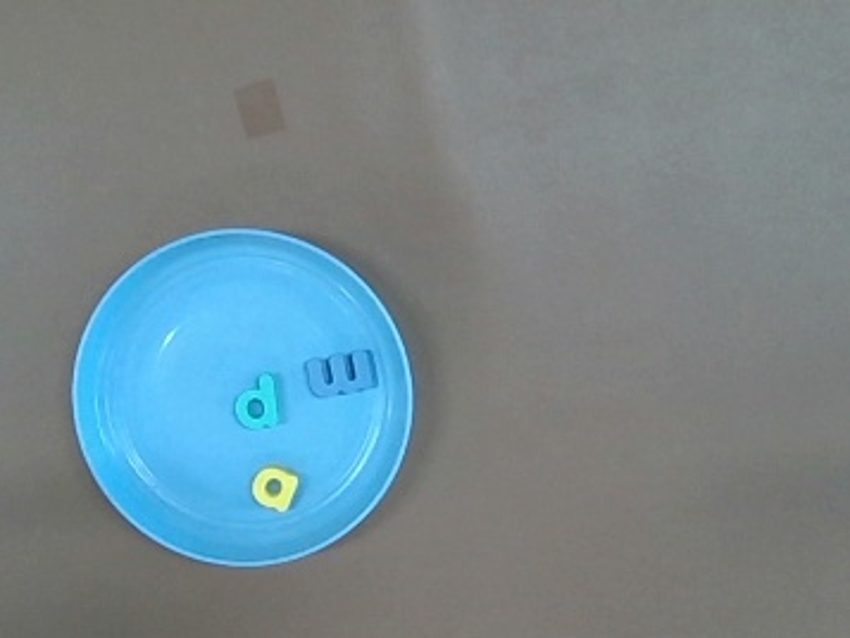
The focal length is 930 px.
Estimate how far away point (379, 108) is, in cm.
53.3
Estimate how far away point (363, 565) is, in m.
0.570
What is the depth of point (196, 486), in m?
0.560
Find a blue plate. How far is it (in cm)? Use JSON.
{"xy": [244, 367], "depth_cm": 55.1}
